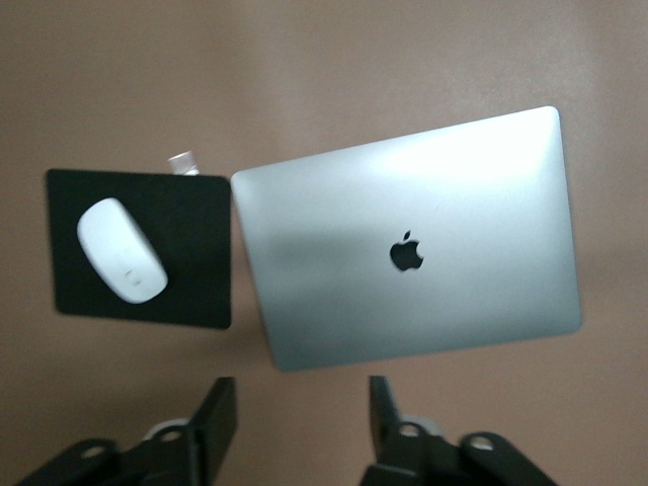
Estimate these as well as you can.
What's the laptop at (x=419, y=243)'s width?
around 21.0 cm
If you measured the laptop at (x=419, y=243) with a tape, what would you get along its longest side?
around 30.2 cm
